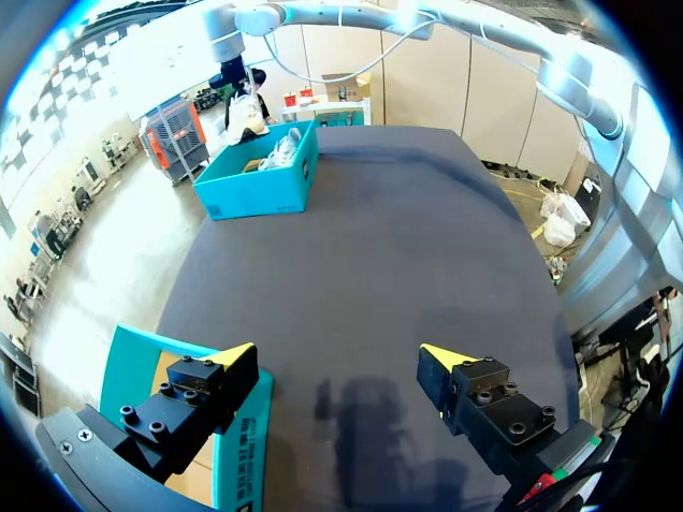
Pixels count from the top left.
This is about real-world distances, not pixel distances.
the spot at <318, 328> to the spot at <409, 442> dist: 25.6 cm
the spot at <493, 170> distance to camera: 207.3 cm
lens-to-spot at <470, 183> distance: 63.2 cm
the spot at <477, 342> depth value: 33.8 cm
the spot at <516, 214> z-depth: 53.4 cm
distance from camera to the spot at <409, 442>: 25.0 cm
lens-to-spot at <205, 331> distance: 39.4 cm
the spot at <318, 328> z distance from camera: 38.8 cm
